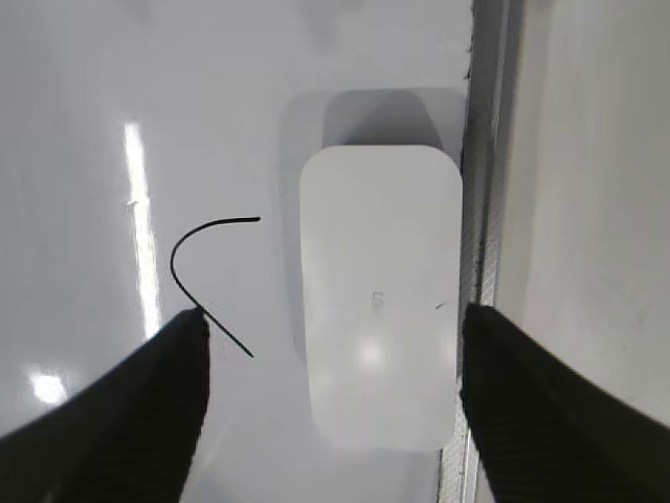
Give me the depth of the surface at (542,291). I need it in mm. A rough figure will do.
Its depth is about 219 millimeters.
Give the pixel coordinates of the frame rail.
(484,210)
does the camera sit more than 400 millimeters from the surface at (545,139)
Return a boolean.
False
